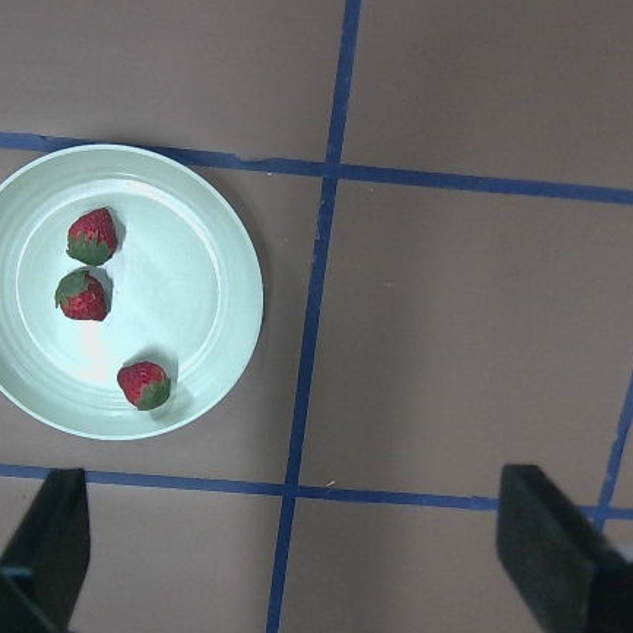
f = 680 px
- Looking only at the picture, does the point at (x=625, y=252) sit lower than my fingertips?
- no
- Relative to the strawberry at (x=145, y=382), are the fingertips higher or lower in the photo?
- lower
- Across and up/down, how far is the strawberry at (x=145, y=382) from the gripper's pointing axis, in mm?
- 82mm left, then 66mm down
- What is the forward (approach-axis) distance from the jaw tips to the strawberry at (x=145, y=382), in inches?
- 11.2in
